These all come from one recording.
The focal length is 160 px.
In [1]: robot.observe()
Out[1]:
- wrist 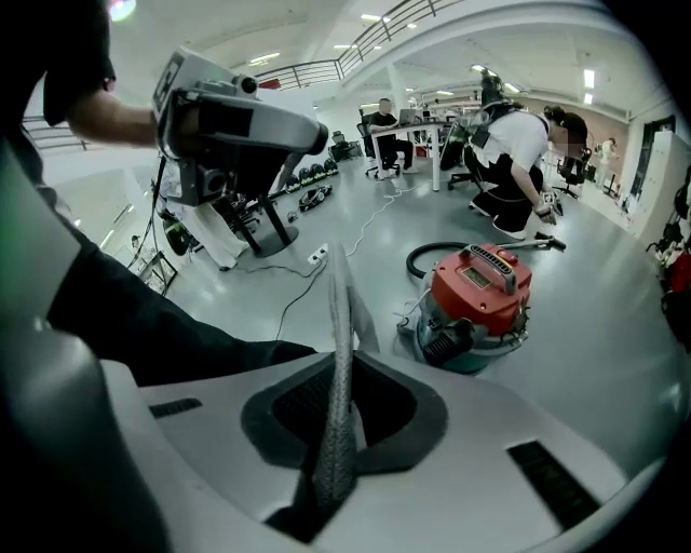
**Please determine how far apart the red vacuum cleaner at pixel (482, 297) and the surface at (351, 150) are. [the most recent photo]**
278.7 in.

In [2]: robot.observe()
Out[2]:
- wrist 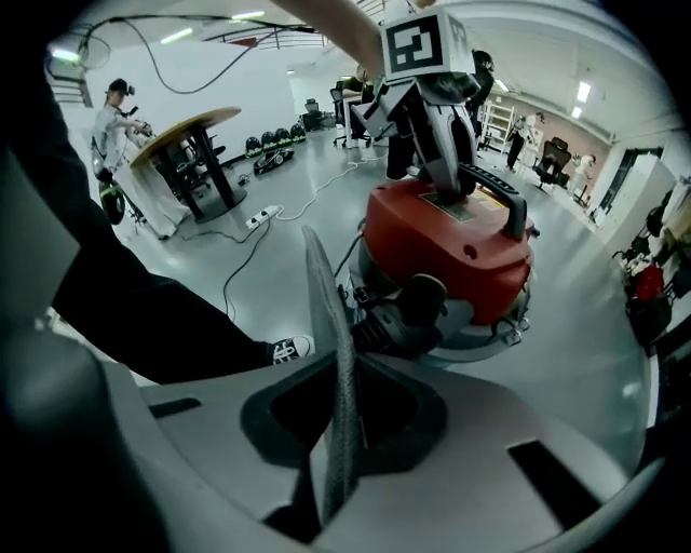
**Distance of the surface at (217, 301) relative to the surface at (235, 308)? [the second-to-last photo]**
13.0 in.

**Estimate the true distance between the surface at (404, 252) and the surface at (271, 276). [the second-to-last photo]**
41.9 in.

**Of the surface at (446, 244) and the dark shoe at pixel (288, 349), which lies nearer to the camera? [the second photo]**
The surface at (446, 244).

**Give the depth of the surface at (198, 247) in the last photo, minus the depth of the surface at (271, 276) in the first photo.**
-15.4 in.

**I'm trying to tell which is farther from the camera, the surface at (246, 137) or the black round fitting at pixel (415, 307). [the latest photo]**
The surface at (246, 137).

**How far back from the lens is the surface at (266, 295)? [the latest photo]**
25.1 in.

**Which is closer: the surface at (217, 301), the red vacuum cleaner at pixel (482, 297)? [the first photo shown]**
The red vacuum cleaner at pixel (482, 297).

